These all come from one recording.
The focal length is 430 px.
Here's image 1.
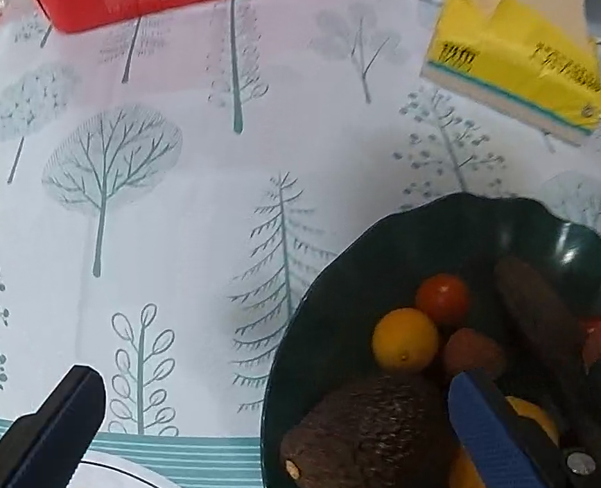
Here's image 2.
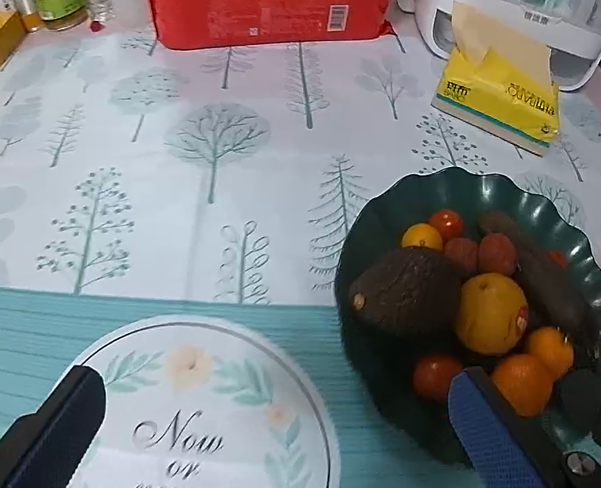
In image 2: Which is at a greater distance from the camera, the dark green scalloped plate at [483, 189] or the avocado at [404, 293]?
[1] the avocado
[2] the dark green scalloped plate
[2] the dark green scalloped plate
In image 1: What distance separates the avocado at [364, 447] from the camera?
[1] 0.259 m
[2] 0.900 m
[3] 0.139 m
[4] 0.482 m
[3] 0.139 m
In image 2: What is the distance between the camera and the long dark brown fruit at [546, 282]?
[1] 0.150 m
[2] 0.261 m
[2] 0.261 m
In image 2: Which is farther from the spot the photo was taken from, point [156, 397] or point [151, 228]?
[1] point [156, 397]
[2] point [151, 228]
[2] point [151, 228]
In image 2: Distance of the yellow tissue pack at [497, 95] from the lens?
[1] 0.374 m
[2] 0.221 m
[1] 0.374 m
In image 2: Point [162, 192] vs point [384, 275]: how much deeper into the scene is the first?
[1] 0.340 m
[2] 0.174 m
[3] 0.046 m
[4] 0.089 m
[4] 0.089 m
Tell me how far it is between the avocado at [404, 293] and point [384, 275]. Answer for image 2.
0.016 m
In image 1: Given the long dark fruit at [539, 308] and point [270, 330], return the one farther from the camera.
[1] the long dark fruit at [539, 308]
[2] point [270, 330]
[2] point [270, 330]
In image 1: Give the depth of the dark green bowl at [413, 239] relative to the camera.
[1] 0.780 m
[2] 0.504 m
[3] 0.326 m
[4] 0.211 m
[4] 0.211 m
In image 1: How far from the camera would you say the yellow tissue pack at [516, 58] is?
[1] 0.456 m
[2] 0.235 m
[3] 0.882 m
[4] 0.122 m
[2] 0.235 m
